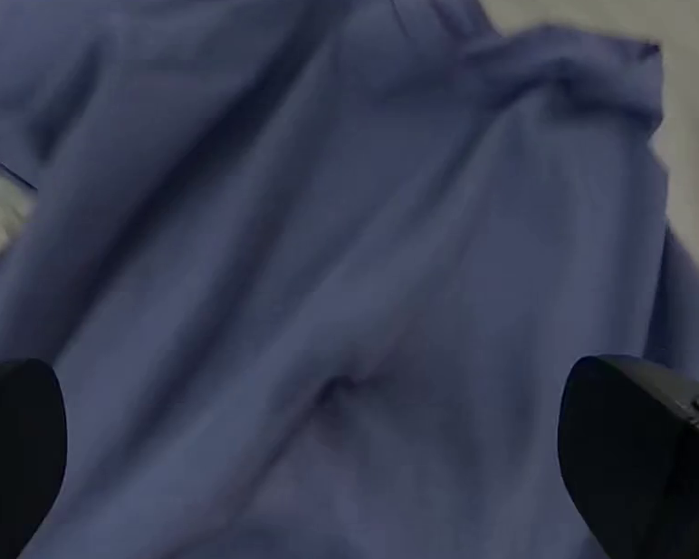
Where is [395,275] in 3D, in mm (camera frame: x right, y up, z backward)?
(18, 1, -205)

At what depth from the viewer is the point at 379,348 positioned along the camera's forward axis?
0.197 m

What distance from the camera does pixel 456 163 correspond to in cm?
23.4

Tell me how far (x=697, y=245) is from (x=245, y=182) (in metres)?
0.251

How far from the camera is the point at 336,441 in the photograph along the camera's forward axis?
0.187m

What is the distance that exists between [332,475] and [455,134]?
16.3 centimetres

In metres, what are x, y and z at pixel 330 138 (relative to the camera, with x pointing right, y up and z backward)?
(-0.008, 0.064, -0.229)

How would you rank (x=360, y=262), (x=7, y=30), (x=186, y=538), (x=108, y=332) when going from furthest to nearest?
(x=7, y=30) > (x=360, y=262) > (x=108, y=332) > (x=186, y=538)

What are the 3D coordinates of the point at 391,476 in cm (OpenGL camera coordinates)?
(1.5, -7.2, -18.2)

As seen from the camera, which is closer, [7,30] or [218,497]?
[218,497]

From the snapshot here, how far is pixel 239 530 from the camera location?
0.560 ft

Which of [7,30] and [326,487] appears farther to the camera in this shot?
[7,30]

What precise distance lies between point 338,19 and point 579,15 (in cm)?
19.6

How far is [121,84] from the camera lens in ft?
0.654

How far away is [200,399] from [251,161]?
101 millimetres

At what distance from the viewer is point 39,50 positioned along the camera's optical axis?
223mm

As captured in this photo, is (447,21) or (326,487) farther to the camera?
(447,21)

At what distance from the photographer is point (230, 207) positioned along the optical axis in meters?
0.205

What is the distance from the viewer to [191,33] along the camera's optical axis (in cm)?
21.9

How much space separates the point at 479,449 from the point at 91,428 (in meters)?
0.137

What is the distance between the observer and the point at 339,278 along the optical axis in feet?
0.665

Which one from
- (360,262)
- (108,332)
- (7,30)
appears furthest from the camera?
(7,30)
